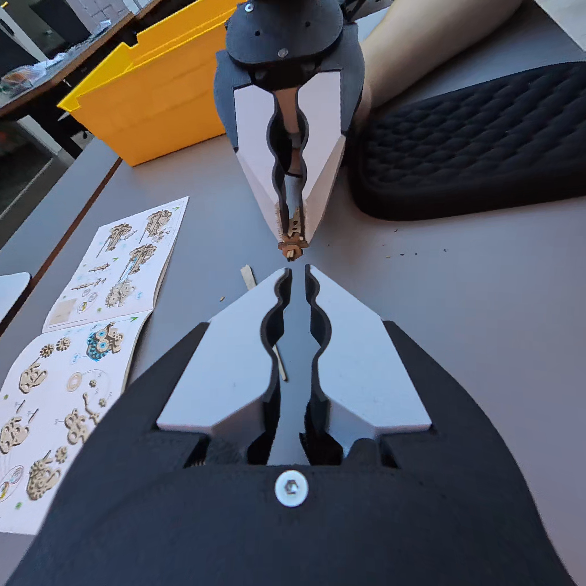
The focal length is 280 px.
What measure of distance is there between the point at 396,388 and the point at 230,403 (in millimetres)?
42

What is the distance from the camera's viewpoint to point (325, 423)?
7.4 centimetres

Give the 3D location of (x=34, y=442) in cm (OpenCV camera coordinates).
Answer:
(-19.3, 11.2, 21.6)

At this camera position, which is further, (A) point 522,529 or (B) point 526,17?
(B) point 526,17

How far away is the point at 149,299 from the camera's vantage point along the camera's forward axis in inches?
10.07

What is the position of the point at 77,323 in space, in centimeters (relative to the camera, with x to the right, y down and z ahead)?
(-21.0, 3.0, 27.9)

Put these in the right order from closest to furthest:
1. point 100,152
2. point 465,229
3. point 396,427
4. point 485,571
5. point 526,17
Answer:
point 485,571, point 396,427, point 465,229, point 526,17, point 100,152

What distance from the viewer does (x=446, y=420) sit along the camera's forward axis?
0.064 m

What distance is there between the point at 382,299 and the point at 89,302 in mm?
282

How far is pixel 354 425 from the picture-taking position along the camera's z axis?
0.065 meters

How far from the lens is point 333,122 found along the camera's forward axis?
158 mm

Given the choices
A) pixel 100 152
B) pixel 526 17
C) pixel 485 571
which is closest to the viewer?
pixel 485 571

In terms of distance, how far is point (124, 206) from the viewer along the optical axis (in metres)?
0.384

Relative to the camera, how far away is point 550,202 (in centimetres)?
16.8

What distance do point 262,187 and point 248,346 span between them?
0.106m

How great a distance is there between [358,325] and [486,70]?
12.36 inches

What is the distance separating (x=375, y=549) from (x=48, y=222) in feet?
1.941

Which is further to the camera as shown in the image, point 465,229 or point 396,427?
point 465,229

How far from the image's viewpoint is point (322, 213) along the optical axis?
16.0 cm

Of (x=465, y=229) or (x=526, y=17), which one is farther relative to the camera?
(x=526, y=17)

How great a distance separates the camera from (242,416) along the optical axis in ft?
0.222

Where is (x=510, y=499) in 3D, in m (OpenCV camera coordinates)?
(0.040, 0.038, 0.050)

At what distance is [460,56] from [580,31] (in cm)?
191.0
